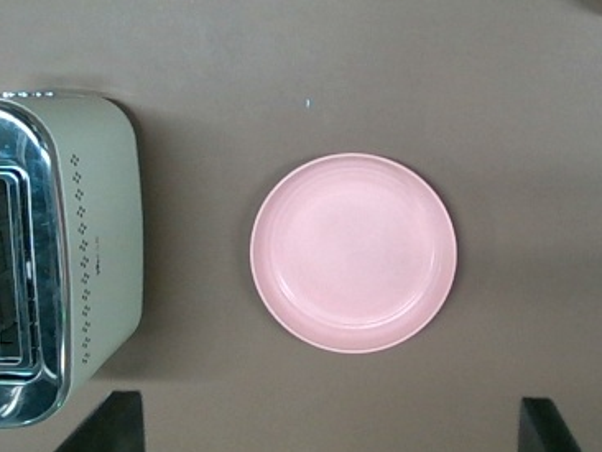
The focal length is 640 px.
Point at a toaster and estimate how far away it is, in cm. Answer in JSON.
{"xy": [28, 175], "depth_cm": 44.5}
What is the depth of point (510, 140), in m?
0.615
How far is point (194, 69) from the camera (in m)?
0.607
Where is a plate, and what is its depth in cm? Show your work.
Location: (354, 257)
Edge pixels: (250, 253), (456, 253)
Apparent size = 456 − 250 = 206 px
True size ≈ 20.0 cm
Distance from the camera = focal length × true size ÷ apparent size = 640 × 20.0 ÷ 206 = 62.1 cm
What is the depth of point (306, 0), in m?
0.596
